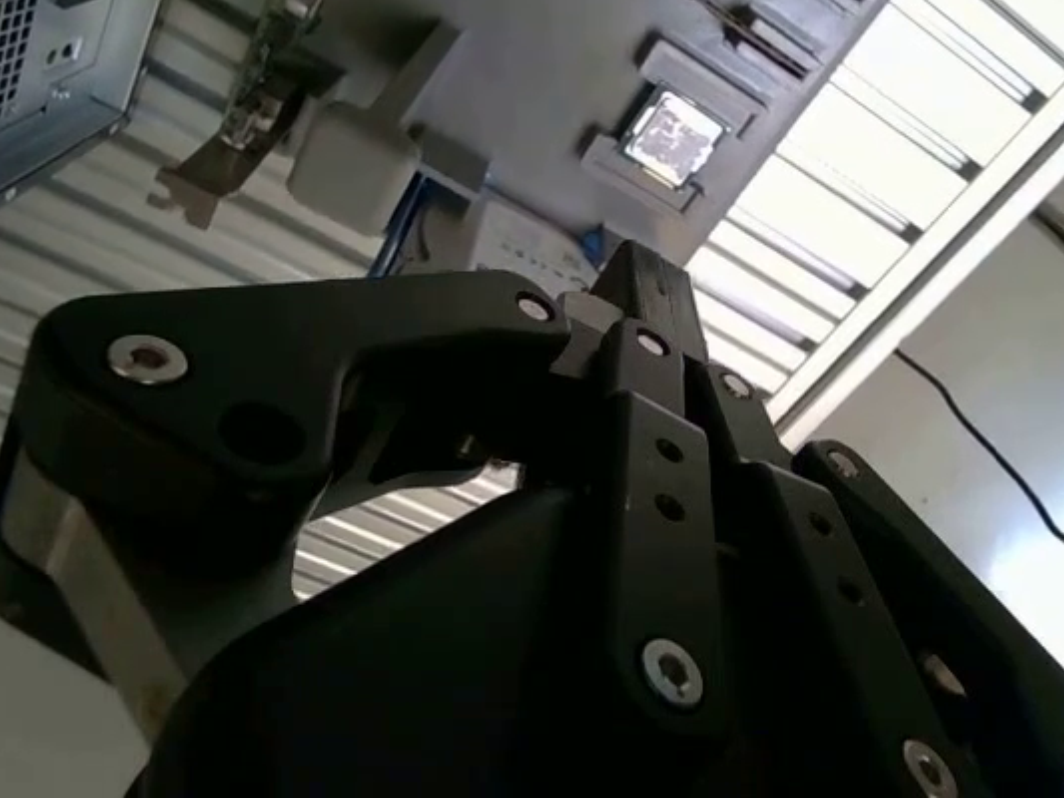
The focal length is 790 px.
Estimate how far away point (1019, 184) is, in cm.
37.5
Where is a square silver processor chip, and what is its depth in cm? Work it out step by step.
Pixel: (673, 138)
Endpoints: (640, 117), (706, 161)
Size in the image = √((706 - 640)² + (161 - 117)²) = 79 px
Physical size ≈ 3.5 cm
Depth = focal length · physical size / size in the image = 790 · 3.5 / 79 = 35.0 cm
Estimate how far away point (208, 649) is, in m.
0.063
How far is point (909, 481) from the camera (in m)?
1.596
